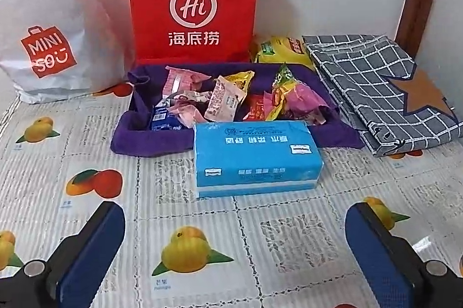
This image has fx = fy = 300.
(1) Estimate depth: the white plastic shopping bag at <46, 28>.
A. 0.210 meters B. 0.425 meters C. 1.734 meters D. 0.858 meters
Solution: B
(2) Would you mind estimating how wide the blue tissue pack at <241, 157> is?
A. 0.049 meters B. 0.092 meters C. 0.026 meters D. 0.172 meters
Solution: B
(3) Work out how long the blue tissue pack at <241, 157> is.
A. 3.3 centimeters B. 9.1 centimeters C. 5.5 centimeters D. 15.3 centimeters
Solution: D
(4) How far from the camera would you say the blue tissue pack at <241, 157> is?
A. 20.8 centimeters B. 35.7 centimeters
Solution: B
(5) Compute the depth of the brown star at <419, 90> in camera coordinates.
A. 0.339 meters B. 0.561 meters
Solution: B
